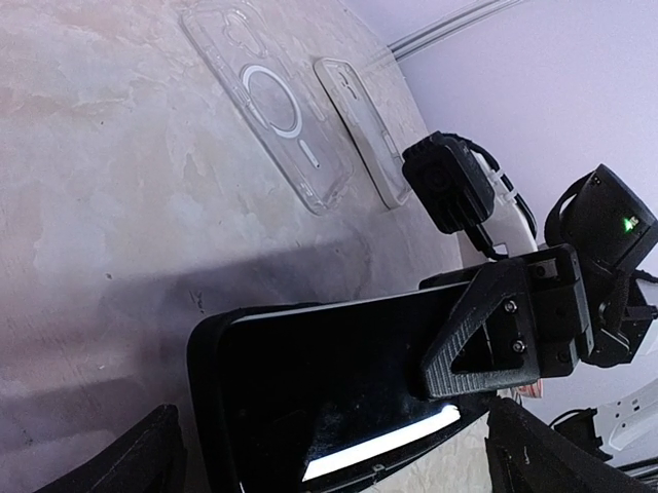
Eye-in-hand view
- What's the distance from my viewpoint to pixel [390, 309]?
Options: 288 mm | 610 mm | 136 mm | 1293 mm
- 136 mm
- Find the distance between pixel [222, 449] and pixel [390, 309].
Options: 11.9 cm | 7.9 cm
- 7.9 cm
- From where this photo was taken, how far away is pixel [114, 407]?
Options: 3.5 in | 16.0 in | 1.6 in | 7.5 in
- 3.5 in
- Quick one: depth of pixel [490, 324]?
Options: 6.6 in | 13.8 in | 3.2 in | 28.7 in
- 6.6 in
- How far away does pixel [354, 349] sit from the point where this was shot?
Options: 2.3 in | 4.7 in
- 4.7 in
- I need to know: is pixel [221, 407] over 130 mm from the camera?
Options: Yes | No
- No
